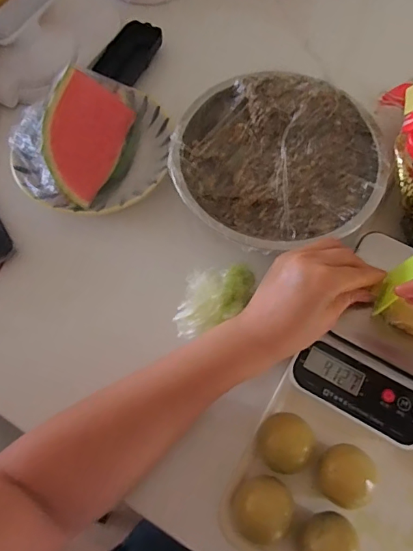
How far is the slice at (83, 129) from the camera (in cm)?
48.8
